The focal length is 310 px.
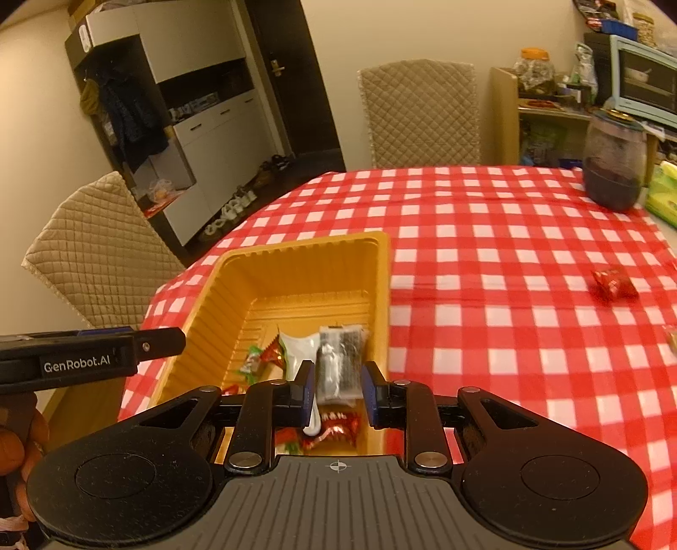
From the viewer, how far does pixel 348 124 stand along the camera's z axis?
1313mm

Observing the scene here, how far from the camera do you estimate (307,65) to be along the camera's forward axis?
243.6cm

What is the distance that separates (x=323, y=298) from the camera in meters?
0.382

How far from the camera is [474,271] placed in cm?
35.8

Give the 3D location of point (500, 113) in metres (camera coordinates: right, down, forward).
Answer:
(0.611, -0.675, 0.941)

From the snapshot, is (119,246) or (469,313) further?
(119,246)

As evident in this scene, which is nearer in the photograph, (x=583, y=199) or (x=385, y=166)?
(x=583, y=199)

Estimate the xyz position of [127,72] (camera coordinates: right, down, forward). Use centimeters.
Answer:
(-147.2, -152.6, 141.3)

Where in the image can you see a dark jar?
(613, 165)

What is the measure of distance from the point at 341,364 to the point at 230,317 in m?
0.159

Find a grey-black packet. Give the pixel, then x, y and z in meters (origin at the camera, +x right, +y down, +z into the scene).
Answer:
(340,364), at (0.002, 0.066, 0.284)

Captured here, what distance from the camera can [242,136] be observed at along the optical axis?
249.8cm

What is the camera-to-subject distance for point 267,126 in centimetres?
281.9

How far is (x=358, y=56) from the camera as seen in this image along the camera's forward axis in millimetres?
1070

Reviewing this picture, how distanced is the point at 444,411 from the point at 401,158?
1188 millimetres

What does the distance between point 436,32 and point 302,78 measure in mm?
2081

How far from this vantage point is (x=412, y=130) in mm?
1038

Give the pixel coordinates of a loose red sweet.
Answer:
[614,284]

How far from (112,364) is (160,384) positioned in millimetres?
157

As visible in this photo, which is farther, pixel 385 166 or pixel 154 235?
pixel 385 166

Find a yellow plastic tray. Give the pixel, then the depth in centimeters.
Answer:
(381, 270), 30.0 centimeters
